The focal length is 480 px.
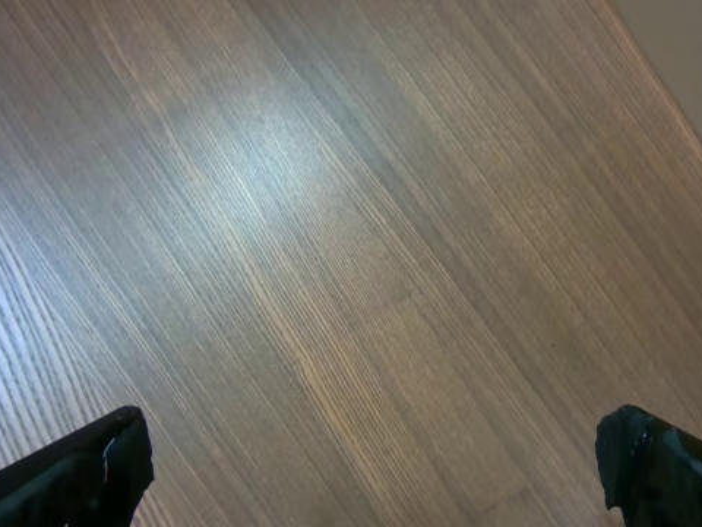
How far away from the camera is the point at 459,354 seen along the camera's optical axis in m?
0.348

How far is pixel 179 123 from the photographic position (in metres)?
0.360

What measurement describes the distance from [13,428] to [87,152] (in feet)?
0.636

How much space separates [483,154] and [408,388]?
0.621 feet

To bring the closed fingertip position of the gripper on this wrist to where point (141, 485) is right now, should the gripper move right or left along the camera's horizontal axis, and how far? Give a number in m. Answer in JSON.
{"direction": "left", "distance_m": 0.047}

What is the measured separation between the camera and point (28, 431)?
32.9 cm

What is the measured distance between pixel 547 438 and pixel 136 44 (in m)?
0.426

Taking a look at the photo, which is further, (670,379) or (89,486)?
(670,379)

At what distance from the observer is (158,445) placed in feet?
1.085

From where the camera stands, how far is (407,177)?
1.193 feet

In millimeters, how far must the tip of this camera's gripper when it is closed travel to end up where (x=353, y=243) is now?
265

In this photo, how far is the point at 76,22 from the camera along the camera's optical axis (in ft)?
1.203

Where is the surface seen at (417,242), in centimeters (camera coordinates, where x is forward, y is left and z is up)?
(35.7, -5.1, 1.6)

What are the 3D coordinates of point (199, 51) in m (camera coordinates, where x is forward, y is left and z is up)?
(0.368, 0.115, 0.161)

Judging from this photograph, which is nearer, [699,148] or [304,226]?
[304,226]

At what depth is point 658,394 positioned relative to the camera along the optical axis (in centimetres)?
35.1

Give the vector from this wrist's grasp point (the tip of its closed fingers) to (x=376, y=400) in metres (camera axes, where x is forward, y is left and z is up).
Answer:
(0.246, -0.013, -0.064)

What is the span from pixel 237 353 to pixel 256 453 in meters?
0.070

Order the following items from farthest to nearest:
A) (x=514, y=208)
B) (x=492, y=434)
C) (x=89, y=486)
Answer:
1. (x=514, y=208)
2. (x=492, y=434)
3. (x=89, y=486)

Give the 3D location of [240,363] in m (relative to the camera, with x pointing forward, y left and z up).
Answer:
(0.340, 0.077, -0.071)

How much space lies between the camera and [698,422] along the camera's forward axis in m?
0.349

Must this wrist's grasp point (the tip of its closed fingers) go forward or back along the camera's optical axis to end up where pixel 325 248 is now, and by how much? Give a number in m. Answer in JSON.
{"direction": "forward", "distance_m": 0.259}

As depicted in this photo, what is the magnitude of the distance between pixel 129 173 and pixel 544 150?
12.50 inches

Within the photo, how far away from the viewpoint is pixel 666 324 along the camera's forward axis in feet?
1.174

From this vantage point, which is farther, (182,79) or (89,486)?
(182,79)

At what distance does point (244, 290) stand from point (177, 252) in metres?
0.055

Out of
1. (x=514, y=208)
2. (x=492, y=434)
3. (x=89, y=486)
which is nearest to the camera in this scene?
(x=89, y=486)
